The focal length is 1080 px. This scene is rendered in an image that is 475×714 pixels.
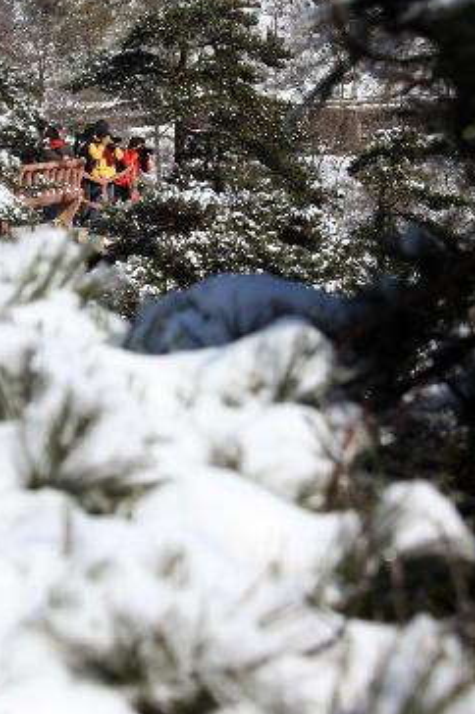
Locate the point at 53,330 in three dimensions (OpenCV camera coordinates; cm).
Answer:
(-29, -4, 174)

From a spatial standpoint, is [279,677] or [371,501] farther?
[371,501]

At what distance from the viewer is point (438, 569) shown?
4.52ft

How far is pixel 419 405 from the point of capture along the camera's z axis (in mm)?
1779

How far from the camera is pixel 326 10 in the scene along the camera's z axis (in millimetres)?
1533

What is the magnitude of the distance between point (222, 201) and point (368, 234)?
291 inches

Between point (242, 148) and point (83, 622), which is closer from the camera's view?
point (83, 622)

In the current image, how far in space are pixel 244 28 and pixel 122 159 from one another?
2.15 meters

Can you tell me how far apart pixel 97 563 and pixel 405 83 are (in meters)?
0.87

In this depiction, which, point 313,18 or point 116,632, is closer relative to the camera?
point 116,632

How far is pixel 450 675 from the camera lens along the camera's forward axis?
3.81 ft

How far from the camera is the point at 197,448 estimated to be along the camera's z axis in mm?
1524

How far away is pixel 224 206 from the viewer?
10.3 meters

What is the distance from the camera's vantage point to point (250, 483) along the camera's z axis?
1.46 m

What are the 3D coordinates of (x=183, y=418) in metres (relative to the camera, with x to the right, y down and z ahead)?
(-0.08, 0.08, 1.58)

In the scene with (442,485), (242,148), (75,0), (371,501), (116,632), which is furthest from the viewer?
(75,0)

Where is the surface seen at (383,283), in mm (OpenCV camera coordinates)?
(245, -129, 1886)

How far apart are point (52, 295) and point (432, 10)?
2.90 feet

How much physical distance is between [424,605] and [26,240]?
972 millimetres

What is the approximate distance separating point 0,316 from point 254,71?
11031mm

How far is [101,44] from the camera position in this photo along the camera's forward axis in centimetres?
2864

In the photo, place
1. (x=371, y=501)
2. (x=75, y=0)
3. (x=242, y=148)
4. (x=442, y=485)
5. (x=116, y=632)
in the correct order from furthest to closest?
(x=75, y=0), (x=242, y=148), (x=442, y=485), (x=371, y=501), (x=116, y=632)

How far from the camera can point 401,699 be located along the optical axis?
3.67 feet
